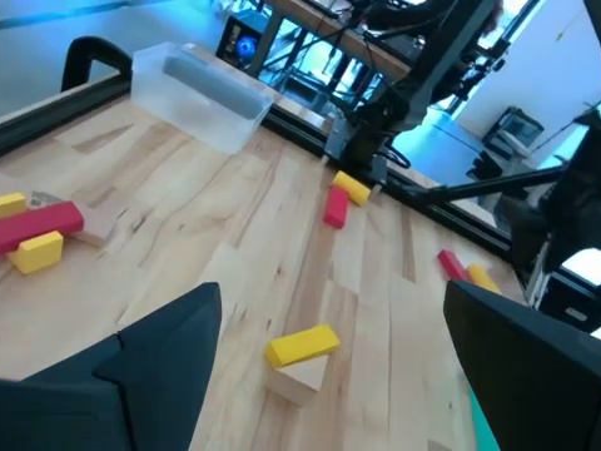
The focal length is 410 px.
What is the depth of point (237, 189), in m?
0.540
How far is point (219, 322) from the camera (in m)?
0.106
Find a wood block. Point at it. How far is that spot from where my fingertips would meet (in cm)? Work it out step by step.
Where the fingertips would meet: at (333, 300), depth ≈ 11.0 cm
Wood block: at (293, 381), depth ≈ 33.3 cm
Ahead = object depth − fingertip depth = 33.3 − 11.0 = 22.3 cm
Right of the fingertips ≈ -1.2 cm
Down from the fingertips ≈ 10.6 cm
Straight-line distance = √(ahead² + right² + down²) = √(22.3² + (-1.2)² + 10.6²) = 24.7 cm
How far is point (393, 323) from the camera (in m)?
0.487
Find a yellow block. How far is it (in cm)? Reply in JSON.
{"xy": [309, 343], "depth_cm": 38.3}
